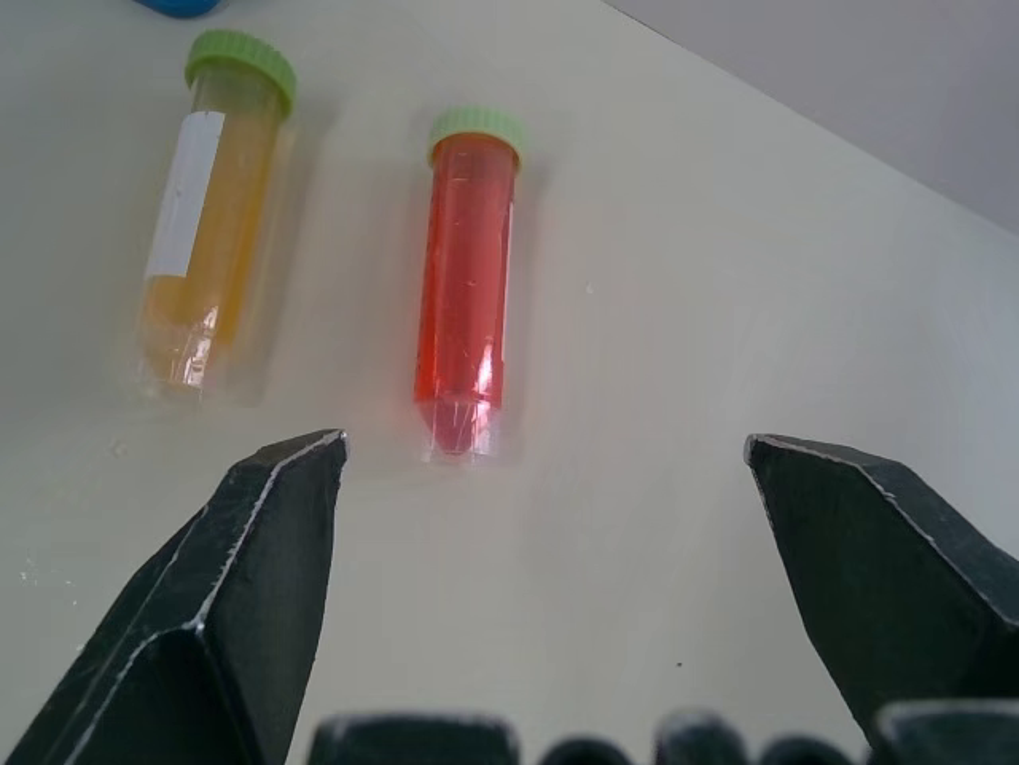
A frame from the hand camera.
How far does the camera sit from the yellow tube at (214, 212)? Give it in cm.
19.9 cm.
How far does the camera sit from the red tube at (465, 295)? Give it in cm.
20.9 cm.
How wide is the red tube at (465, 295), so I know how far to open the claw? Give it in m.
0.029 m.
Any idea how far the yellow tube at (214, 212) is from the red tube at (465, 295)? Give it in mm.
84 mm.
